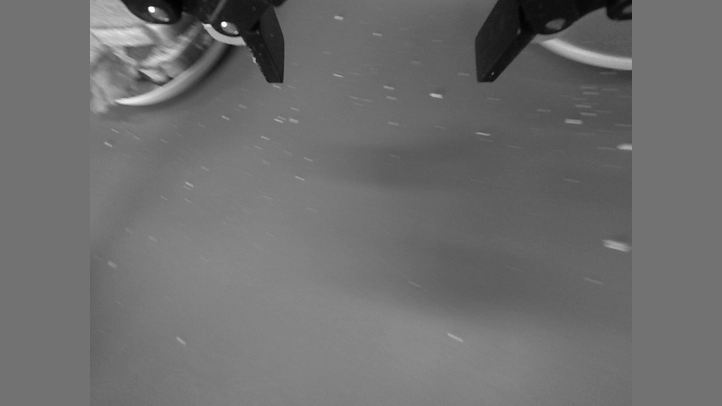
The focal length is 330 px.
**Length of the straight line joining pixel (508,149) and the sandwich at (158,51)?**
35.2 cm.

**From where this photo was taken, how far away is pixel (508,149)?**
24.1 cm.

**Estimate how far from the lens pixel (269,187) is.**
28.8 cm.

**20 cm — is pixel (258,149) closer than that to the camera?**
Nope.

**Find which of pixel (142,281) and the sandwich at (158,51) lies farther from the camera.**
The sandwich at (158,51).

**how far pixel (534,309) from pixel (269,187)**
22.1 cm.

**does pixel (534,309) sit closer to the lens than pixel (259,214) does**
Yep.

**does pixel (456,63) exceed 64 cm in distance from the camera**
Nope.

